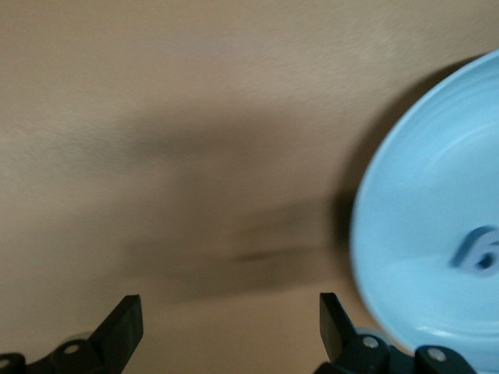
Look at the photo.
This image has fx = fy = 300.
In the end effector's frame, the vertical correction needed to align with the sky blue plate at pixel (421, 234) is 2.8 cm up.
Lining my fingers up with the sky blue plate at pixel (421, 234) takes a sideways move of 11.8 cm right.
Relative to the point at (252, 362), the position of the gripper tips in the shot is higher.
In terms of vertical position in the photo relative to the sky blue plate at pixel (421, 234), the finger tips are further down.
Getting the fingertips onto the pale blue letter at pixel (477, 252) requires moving 15.0 cm right, 1.8 cm up and 2.0 cm forward.
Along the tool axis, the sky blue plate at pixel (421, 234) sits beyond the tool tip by 2.6 cm.
